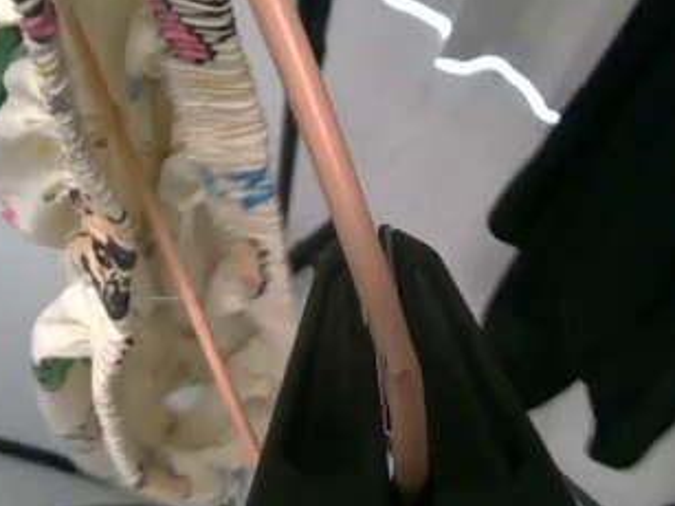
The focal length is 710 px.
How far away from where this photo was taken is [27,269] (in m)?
1.177

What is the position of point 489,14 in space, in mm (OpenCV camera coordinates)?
(314, -500, 1512)

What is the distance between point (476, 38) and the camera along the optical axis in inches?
61.62

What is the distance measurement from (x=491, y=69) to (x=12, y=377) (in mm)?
1150

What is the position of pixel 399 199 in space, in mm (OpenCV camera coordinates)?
(115, -104, 1383)

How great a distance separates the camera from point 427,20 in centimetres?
164.1

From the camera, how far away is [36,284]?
3.827ft

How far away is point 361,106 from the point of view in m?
1.492

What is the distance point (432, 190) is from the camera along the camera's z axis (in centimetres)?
140.4

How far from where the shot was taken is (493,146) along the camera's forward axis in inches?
58.30

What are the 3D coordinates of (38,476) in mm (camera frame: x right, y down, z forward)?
(-433, 322, 1003)

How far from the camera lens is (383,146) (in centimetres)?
144.6

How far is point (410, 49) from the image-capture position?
1.595 meters
